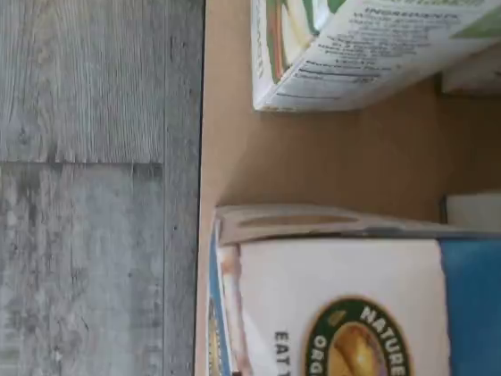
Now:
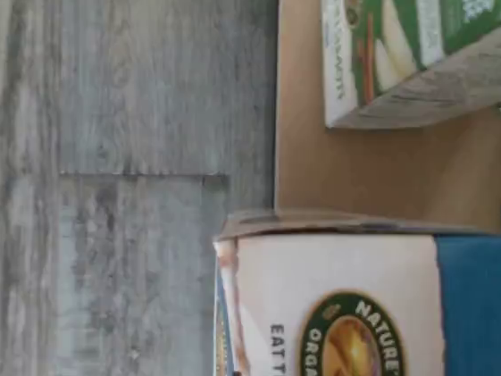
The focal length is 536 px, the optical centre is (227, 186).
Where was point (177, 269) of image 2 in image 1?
[105, 264]
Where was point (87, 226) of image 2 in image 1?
[6, 218]
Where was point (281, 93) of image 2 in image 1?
[207, 73]
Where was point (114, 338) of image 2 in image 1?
[36, 338]
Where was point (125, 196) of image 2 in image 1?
[49, 186]
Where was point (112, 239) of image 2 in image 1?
[34, 232]
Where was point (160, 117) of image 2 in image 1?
[88, 100]
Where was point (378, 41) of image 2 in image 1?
[283, 7]
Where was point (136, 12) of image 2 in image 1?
out of view
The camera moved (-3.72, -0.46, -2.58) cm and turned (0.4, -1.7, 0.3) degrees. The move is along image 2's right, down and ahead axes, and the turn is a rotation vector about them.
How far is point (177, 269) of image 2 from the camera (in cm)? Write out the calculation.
Match in image 1: (105, 264)
Lens distortion: small
Corrected for the turn = (105, 264) rotated by (-0.4, 1.7, -0.3) degrees = (122, 268)
Shift in x = 122 - 177 = -55 px
Pixels from centre = 122 - 227 = -105 px
Depth = (focal length · move right - pixels from centre · move ahead) / shift = (536 · (-3.72) - (-105) · (-2.58)) / (-55) = (-1993.92 - 270.9) / (-55) = -2264.82 / (-55) = 41.2 cm
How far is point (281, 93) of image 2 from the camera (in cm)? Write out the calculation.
Match in image 1: (207, 73)
Lens distortion: small
Corrected for the turn = (207, 73) rotated by (-0.4, 1.7, -0.3) degrees = (222, 77)
Shift in x = 222 - 281 = -59 px
Pixels from centre = 222 - 227 = -5 px
Depth = (focal length · move right - pixels from centre · move ahead) / shift = (536 · (-3.72) - (-5) · (-2.58)) / (-59) = (-1993.92 - 12.9) / (-59) = -2006.82 / (-59) = 34.0 cm
